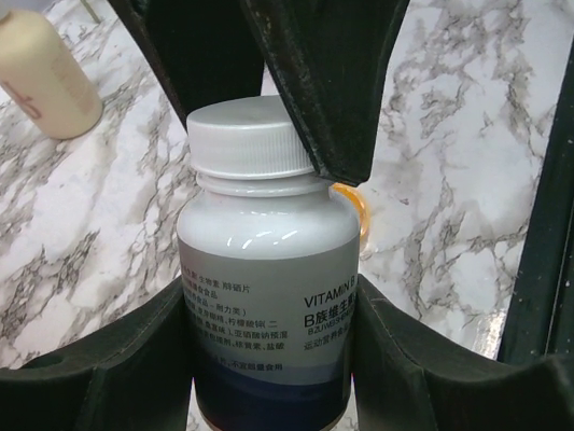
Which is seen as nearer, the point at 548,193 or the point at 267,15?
the point at 267,15

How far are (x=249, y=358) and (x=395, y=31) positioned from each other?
0.286 feet

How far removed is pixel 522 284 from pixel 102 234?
15.32 inches

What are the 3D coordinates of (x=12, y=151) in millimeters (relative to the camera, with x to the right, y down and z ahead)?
(-321, -75, 497)

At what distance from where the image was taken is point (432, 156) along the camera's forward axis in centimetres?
42.0

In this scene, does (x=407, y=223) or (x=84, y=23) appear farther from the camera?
(x=84, y=23)

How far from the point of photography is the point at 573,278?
34.2 cm

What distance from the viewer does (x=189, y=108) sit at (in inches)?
4.44

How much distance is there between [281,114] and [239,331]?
0.053 meters

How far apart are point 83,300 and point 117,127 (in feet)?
0.694

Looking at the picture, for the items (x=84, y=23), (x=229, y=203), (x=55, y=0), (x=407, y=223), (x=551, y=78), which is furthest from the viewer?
(x=55, y=0)

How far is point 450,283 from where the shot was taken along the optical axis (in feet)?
1.151

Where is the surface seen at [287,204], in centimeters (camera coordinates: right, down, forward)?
(0.0, -0.3, 9.9)

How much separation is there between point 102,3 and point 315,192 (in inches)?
26.66

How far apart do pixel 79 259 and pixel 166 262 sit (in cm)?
8.9

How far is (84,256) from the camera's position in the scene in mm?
409

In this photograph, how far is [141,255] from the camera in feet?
1.317

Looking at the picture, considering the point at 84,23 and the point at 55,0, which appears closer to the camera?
the point at 84,23

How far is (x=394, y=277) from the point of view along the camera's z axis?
14.16 inches

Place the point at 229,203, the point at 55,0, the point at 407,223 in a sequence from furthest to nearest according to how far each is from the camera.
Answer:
the point at 55,0 → the point at 407,223 → the point at 229,203

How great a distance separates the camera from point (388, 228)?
1.261 feet

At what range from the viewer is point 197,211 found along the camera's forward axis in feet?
0.346

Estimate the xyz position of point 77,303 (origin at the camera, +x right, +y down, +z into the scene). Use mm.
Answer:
(-192, 80, 384)
